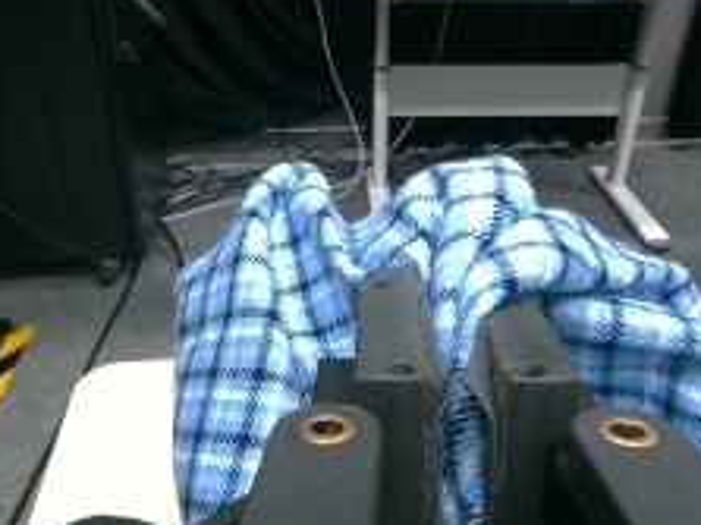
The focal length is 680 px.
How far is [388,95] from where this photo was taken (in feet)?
6.557

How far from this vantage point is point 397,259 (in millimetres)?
133

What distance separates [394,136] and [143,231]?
905 millimetres

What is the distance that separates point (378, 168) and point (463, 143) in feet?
1.612

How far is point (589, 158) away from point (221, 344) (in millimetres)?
2449

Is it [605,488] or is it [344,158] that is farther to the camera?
[344,158]

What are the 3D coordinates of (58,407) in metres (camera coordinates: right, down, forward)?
(-0.568, 0.283, 1.340)

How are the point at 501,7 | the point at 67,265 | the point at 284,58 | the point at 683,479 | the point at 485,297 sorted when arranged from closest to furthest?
1. the point at 683,479
2. the point at 485,297
3. the point at 67,265
4. the point at 501,7
5. the point at 284,58

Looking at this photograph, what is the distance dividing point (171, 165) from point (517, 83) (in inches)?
44.67

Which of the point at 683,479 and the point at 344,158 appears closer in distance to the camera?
the point at 683,479

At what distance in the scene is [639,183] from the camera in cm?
222.1

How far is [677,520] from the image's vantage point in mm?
56

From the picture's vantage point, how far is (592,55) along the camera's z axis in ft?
6.723

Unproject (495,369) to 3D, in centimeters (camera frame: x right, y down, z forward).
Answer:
(1.8, 1.3, 8.4)

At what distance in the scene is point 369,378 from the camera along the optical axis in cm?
8.1

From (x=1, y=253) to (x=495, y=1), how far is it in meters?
1.476

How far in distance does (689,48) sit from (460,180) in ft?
8.447

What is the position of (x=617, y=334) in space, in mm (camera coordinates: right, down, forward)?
(42, 11, 106)

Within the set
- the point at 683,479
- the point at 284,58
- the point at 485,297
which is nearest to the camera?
the point at 683,479

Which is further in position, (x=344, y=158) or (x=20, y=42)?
(x=344, y=158)

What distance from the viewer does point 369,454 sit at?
6.8 centimetres

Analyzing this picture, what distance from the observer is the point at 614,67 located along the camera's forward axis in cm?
197.2

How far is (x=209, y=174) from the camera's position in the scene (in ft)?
7.471
